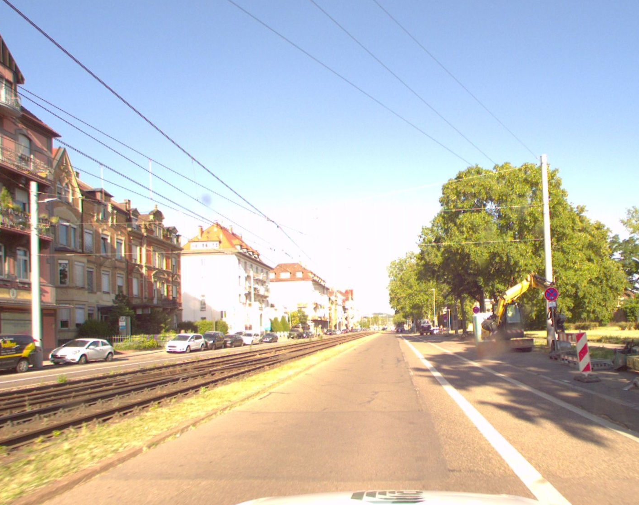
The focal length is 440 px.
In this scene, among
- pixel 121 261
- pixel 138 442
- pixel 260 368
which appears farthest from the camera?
pixel 121 261

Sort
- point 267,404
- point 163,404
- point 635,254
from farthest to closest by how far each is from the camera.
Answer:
1. point 635,254
2. point 163,404
3. point 267,404

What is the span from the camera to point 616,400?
7.60 m

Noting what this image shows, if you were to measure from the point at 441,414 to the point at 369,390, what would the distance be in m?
3.37

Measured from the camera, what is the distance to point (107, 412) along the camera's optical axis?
9.12 meters

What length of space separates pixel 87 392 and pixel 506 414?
427 inches

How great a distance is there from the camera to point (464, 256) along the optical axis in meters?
30.6

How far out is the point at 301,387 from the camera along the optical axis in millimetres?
11444

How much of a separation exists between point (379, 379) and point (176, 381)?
6.24m

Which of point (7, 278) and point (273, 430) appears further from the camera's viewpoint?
point (7, 278)

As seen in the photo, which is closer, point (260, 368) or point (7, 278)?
point (260, 368)

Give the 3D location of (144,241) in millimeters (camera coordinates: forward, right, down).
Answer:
(54830, -19436, -857)

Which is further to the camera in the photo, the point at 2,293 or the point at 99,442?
the point at 2,293

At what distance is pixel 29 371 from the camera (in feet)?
79.0

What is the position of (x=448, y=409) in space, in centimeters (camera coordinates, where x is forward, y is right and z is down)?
(768, 245, 287)

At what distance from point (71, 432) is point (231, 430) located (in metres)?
2.46

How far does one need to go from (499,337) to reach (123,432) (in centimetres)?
1971

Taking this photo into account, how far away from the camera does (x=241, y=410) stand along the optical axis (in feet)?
27.5

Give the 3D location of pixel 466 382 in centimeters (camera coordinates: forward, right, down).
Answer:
(1149, 415, 355)

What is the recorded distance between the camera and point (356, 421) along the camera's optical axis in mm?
6812

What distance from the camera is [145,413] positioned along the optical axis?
8.73 meters

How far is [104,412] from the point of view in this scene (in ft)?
26.5

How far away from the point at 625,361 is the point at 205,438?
36.7 feet
